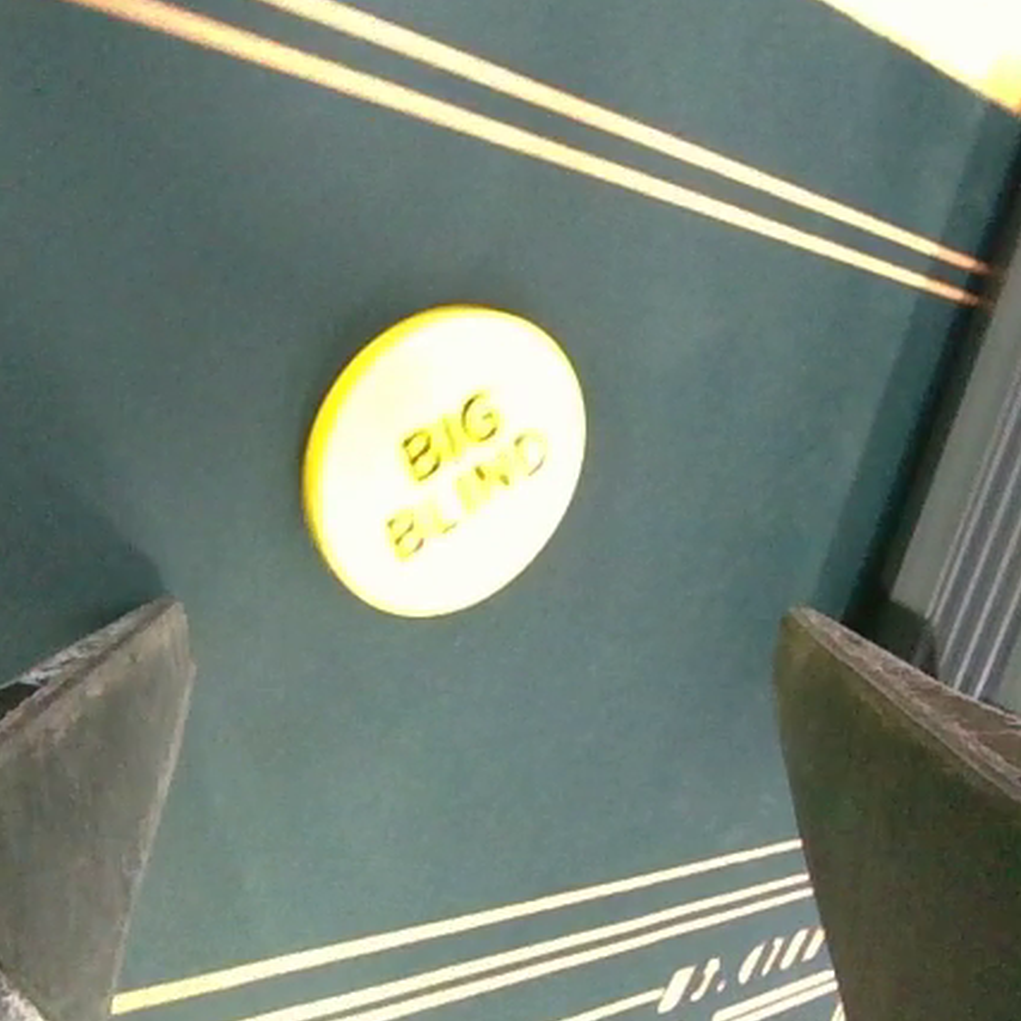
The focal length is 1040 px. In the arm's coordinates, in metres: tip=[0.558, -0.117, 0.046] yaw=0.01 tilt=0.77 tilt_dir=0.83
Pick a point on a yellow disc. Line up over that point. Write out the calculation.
Yellow disc: at (445, 438)
Going straight down, the gripper lands at: (407, 579)
Offset right in the image ≈ 0.007 m
Offset up in the image ≈ 0.023 m
Image right, in the arm's axes = (cos(yaw), sin(yaw)) = (cos(0.01), sin(0.01)) = (1.000, 0.010)
Image up, in the arm's axes = (-sin(yaw), cos(yaw)) = (-0.010, 1.000)
Move = offset right × image right + offset up × image up = 0.007 × (1.000, 0.010) + 0.023 × (-0.010, 1.000) = (0.007, 0.023) m
Goal = tip + move = (0.558, -0.117) + (0.007, 0.023) = (0.565, -0.094) m
Distance to move = √(0.007² + 0.023²) = 0.024 m
Lined up already (within 0.02 m)? 0.024 ≥ 0.02, so no
